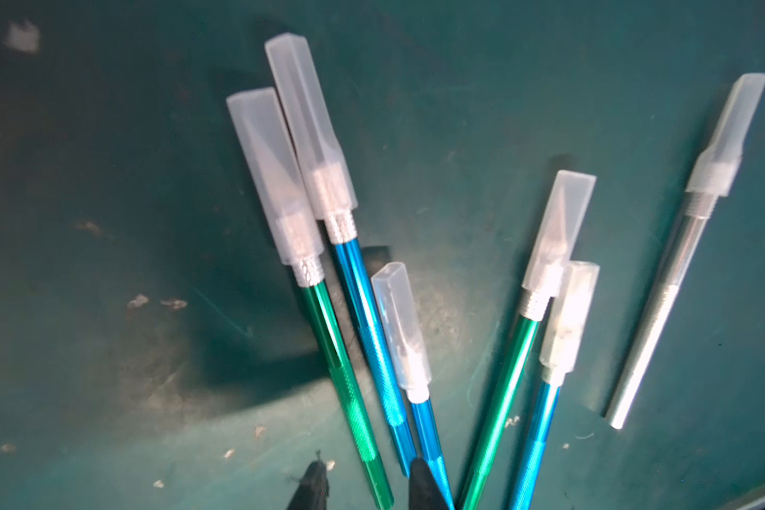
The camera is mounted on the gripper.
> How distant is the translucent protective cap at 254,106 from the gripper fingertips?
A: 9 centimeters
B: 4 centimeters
A
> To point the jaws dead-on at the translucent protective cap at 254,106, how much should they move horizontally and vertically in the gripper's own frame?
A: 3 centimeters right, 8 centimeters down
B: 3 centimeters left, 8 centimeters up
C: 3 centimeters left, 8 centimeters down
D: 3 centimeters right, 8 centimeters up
B
